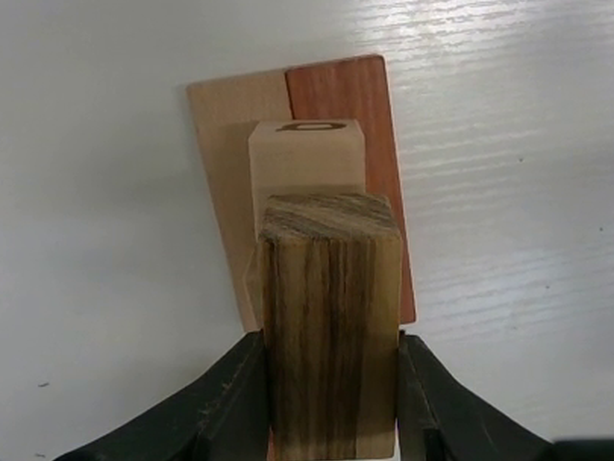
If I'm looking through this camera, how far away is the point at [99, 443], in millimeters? 81
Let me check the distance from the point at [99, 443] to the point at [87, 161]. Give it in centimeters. 13.8
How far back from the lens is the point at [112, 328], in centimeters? 22.1
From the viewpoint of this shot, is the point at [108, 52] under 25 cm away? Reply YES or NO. YES.
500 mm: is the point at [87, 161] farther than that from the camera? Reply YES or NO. NO.
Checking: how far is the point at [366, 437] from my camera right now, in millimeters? 136
